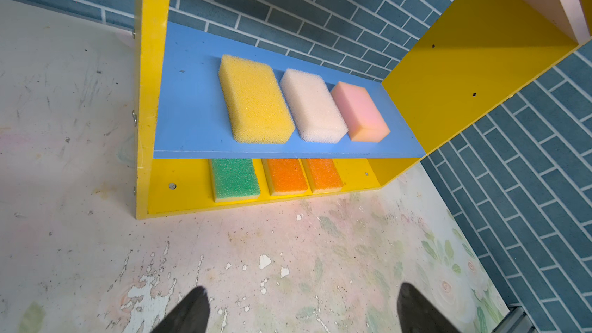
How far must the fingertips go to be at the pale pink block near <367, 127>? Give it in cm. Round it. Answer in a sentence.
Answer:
The distance from the fingertips to the pale pink block near <367, 127> is 31 cm.
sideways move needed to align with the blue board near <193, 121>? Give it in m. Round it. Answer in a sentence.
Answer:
The sideways correction needed to align the end effector with the blue board near <193, 121> is 0.11 m to the left.
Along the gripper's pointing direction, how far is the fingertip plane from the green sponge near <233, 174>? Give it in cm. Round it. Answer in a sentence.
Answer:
Measured along the approach axis, the fingertips are short of the green sponge near <233, 174> by 26 cm.
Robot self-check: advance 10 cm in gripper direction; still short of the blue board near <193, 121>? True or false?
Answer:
true
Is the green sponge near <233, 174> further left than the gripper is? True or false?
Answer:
true
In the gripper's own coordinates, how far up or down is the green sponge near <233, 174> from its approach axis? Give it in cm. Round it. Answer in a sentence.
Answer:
In the gripper's frame, the vertical correction needed to align with the green sponge near <233, 174> is 10 cm down.
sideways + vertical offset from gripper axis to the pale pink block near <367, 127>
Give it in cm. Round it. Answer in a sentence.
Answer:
In the end effector's frame, pointing the fingers straight at the pale pink block near <367, 127> calls for a shift of 11 cm to the right and 4 cm down.
